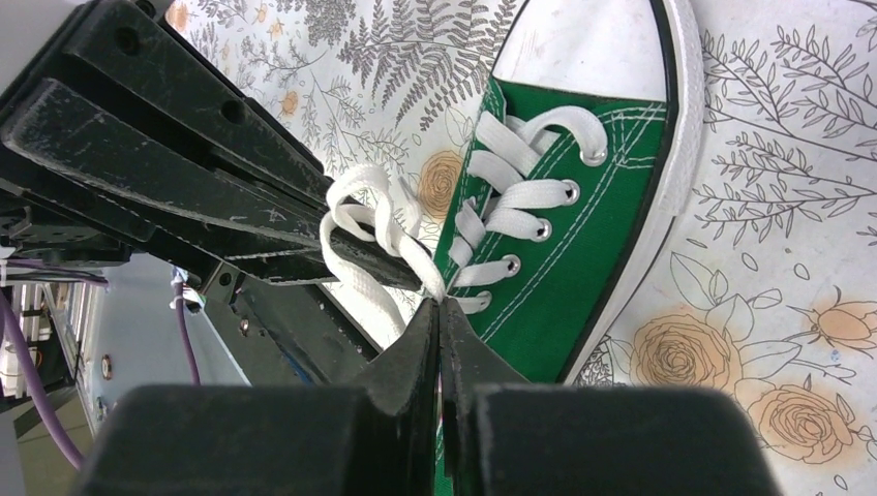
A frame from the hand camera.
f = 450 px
To get my fingers lined up with the sneaker @ (579,162), which way and how far do I move sideways? In inches, please. About 2.0 in right.
What's the range from the camera to the sneaker @ (579,162)? In inches, please. Approximately 6.4 in.
